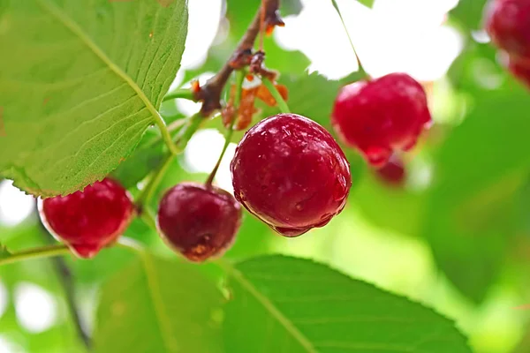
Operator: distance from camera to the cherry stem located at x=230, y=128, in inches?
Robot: 7.1 inches
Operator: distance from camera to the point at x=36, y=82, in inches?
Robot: 5.6 inches
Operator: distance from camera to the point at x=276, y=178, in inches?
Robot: 6.1 inches
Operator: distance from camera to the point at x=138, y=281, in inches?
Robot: 8.8 inches
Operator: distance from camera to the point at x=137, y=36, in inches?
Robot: 5.8 inches
